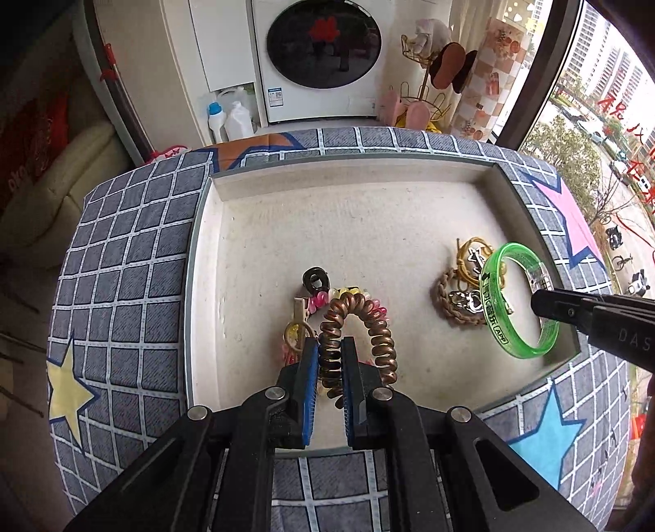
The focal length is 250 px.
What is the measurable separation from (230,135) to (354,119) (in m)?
0.67

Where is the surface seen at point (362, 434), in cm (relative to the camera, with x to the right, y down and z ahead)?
(0.9, 4.5, 6.3)

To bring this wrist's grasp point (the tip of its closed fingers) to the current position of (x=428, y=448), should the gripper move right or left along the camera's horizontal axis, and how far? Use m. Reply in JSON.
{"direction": "right", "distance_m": 0.025}

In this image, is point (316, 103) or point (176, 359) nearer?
point (176, 359)

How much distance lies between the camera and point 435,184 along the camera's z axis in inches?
9.05

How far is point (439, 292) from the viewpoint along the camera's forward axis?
174 millimetres

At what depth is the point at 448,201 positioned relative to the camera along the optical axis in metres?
0.22

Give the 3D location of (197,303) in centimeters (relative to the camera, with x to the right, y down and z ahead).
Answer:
(-8.9, 1.6, 15.3)

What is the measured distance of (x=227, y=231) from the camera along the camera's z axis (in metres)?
0.20

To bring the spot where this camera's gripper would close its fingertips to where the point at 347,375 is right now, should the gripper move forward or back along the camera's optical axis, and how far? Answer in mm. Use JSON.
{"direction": "back", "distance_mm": 42}

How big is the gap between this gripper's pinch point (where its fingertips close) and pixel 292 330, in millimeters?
27

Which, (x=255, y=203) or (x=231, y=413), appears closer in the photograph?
(x=231, y=413)

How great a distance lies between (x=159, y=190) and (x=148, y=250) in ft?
0.27

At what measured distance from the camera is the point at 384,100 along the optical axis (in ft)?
3.35

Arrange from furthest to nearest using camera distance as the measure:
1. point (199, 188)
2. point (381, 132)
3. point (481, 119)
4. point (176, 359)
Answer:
point (481, 119), point (381, 132), point (199, 188), point (176, 359)

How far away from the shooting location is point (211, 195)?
19.1 centimetres

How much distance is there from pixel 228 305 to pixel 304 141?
0.19 m

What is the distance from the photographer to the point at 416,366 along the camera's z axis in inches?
6.24

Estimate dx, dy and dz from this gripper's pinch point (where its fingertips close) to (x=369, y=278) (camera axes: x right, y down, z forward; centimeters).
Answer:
(3.0, -3.5, 5.4)

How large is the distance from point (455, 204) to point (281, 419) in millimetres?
236

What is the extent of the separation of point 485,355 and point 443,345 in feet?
0.13

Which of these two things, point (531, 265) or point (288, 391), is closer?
point (288, 391)

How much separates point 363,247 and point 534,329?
0.17 meters

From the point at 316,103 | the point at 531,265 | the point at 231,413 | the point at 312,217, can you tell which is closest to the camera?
the point at 231,413

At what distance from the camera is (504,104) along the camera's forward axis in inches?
23.83

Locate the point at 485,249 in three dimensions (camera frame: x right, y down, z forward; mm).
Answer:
(134, -26, 187)

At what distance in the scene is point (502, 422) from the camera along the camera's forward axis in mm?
140
